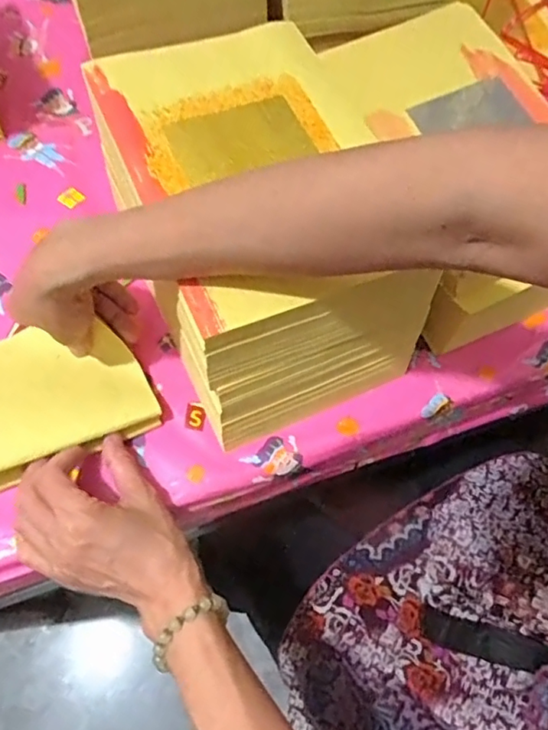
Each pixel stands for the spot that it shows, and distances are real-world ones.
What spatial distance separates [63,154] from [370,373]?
0.37 meters

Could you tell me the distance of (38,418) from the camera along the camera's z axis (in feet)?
1.40

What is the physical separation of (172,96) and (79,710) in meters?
1.06

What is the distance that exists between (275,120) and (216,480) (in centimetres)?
26.1

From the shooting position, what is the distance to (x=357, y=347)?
394 millimetres

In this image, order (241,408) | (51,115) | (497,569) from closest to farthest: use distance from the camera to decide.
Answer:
(241,408)
(497,569)
(51,115)

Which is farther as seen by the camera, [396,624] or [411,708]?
[396,624]

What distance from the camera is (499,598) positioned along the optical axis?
0.47 m

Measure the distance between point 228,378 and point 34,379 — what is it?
0.578 ft

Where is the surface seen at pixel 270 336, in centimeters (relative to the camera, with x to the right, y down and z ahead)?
(-0.2, -1.7, 34.5)

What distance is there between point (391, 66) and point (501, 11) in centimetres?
28.4

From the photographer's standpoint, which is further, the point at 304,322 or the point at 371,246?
the point at 304,322

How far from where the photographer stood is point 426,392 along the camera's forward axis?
469 mm

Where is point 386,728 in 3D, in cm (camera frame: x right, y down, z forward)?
(8.9, 28.8, 45.6)

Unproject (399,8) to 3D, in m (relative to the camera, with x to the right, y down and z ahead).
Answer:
(0.113, -0.322, 0.520)

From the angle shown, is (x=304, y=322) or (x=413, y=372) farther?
(x=413, y=372)

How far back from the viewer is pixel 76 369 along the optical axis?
45.3 centimetres

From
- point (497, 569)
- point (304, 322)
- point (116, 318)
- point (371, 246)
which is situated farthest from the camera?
point (497, 569)

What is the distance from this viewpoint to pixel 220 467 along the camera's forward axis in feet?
1.44

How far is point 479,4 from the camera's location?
66.9cm

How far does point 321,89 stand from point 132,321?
0.743 ft

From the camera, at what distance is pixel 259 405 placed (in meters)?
0.40

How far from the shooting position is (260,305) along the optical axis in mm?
327
